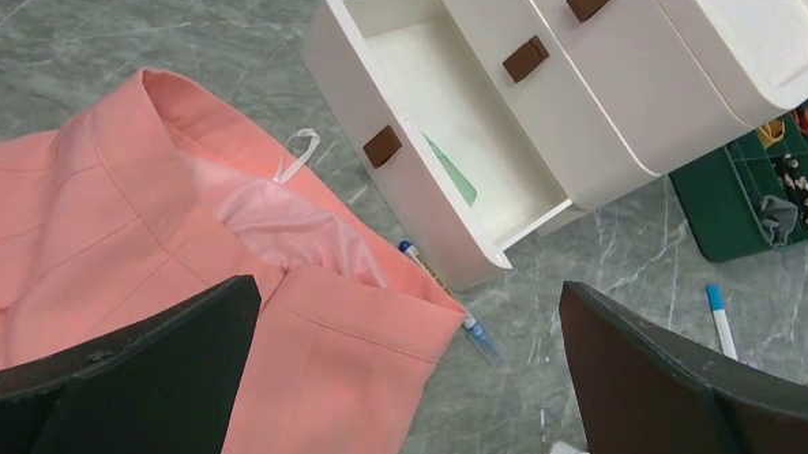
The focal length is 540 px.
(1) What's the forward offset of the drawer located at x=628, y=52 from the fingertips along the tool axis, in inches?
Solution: Still 9.9 inches.
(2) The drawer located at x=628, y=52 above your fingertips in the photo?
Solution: Yes.
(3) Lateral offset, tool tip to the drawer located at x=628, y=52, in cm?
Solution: Approximately 14.3 centimeters to the right.
